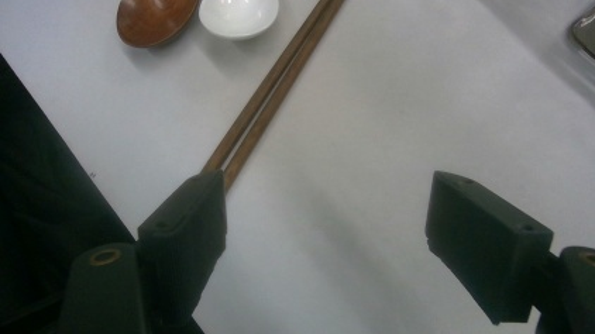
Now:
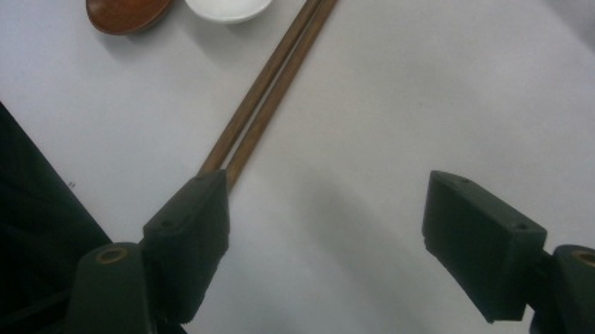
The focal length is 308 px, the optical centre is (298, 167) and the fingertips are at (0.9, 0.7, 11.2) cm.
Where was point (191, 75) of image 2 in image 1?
[201, 83]
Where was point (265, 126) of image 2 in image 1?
[265, 127]
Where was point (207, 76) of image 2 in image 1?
[216, 85]
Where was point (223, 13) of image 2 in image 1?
[231, 31]
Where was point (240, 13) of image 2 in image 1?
[246, 31]
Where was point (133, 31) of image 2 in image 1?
[154, 45]
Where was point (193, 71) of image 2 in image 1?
[204, 80]
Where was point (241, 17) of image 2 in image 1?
[247, 34]
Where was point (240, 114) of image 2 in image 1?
[243, 117]
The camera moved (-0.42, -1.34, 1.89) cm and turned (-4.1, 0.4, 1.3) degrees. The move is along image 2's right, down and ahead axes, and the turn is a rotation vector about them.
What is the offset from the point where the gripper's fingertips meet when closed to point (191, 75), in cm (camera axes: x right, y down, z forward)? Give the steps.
Same point in image 1: (201, 83)
Lens distortion: small
With the camera's turn undone = (201, 83) rotated by (4.1, -0.4, -1.3) degrees = (194, 61)
Parallax in y = 61 - 75 = -14 px
Pixels from centre = 61 - 167 = -106 px
Depth = (focal length × move down - pixels from centre × move ahead) / parallax = (308 × (-1.34) - (-106) × 1.89) / (-14) = (-412.72 - (-200.34)) / (-14) = -212.38 / (-14) = 15.2 cm
Right of the camera = (x - centre x) × depth / focal length = (191 - 298) × 15.2 / 308 = -5.3 cm
Down from the camera = (y - centre y) × depth / focal length = (75 - 167) × 15.2 / 308 = -4.5 cm
Offset = (right, down, depth) - fingertips = (-5.3, -4.5, 15.2) - (0.9, 0.7, 11.2) = (-6.2, -5.2, 4.0) cm
If I closed now, would that point be between the fingertips? no
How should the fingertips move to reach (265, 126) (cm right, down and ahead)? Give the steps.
Same point in image 1: (265, 127)
Lens distortion: small
With the camera's turn undone = (265, 127) rotated by (4.1, -0.4, -1.3) degrees = (261, 105)
Parallax in y = 105 - 126 = -21 px
Pixels from centre = 105 - 167 = -62 px
Depth = (focal length × move down - pixels from centre × move ahead) / parallax = (308 × (-1.34) - (-62) × 1.89) / (-21) = (-412.72 - (-117.18)) / (-21) = -295.54 / (-21) = 14.1 cm
Right of the camera = (x - centre x) × depth / focal length = (265 - 298) × 14.1 / 308 = -1.5 cm
Down from the camera = (y - centre y) × depth / focal length = (126 - 167) × 14.1 / 308 = -1.9 cm
Offset = (right, down, depth) - fingertips = (-1.5, -1.9, 14.1) - (0.9, 0.7, 11.2) = (-2.4, -2.6, 2.9) cm
If I closed now, would that point be between the fingertips? no
